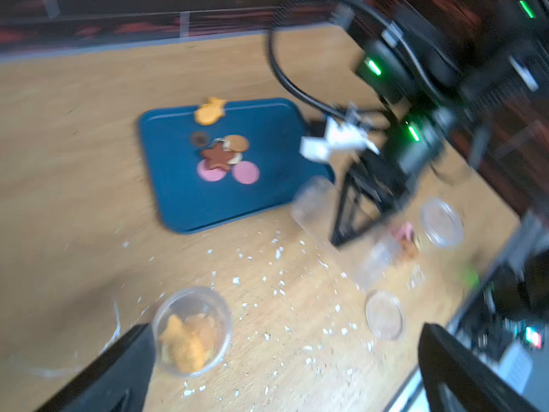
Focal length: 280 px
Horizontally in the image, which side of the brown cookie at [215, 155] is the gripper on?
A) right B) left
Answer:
A
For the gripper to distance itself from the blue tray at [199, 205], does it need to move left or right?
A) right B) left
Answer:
A
